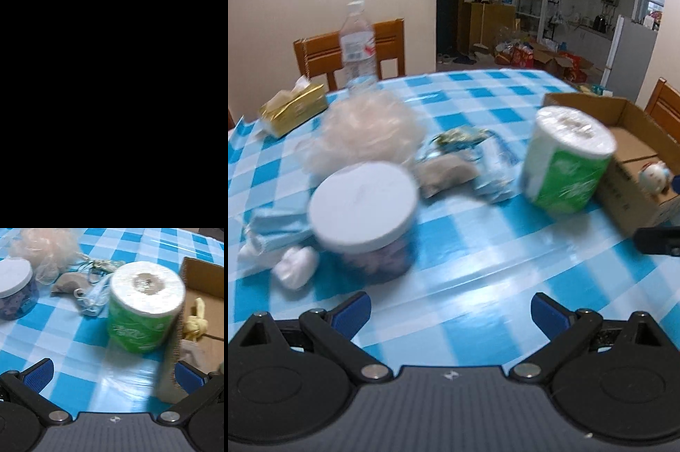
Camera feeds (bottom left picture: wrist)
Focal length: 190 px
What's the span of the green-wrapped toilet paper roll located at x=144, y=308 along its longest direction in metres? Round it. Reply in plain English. That's around 0.14 m.
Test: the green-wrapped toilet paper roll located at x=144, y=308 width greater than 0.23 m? no
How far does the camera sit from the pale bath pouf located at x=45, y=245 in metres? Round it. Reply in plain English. The pale bath pouf located at x=45, y=245 sits about 0.31 m away.
